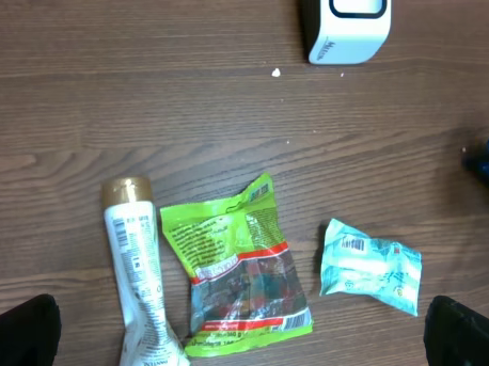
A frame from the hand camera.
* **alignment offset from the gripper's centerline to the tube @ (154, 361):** left: 7.2 cm; down: 19.1 cm
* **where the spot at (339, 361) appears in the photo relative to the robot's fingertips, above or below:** below
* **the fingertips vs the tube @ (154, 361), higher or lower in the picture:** higher
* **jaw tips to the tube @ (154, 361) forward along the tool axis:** 13.4 cm
